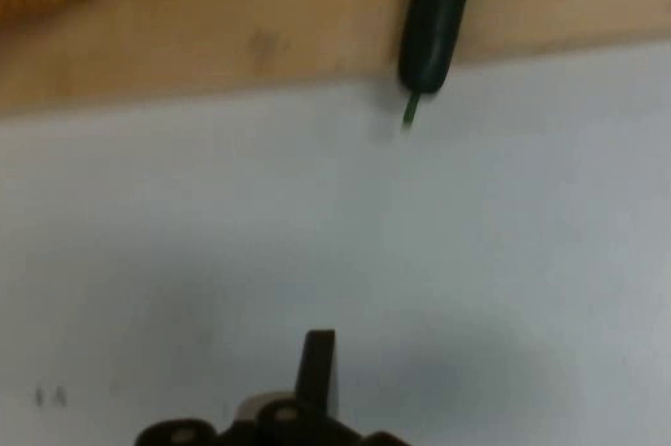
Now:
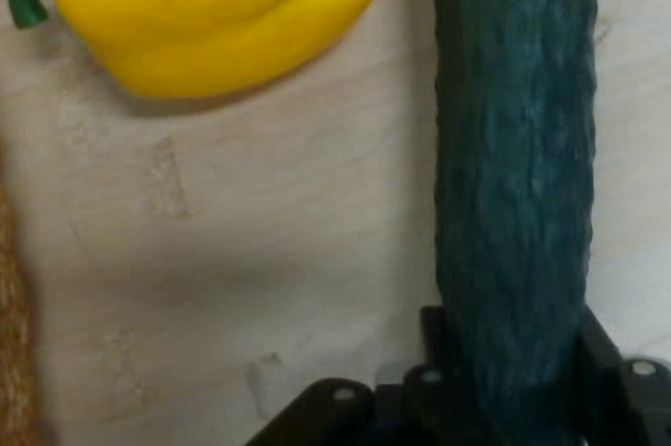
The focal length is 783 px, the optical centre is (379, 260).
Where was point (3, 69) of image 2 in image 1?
out of view
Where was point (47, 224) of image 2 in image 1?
out of view
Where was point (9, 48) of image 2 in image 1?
out of view
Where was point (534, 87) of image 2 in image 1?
out of view
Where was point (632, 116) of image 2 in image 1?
out of view
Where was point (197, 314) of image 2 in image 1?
out of view
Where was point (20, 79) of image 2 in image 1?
out of view
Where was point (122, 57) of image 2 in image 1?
out of view
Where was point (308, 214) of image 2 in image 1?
out of view
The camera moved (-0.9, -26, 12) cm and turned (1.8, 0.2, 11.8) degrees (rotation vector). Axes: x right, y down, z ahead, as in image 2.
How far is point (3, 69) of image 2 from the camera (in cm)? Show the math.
Same point in image 1: out of view, so can't triangulate
Depth ≈ 24.2 cm
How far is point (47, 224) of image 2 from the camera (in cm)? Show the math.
Same point in image 1: out of view, so can't triangulate
Depth ≈ 23.7 cm
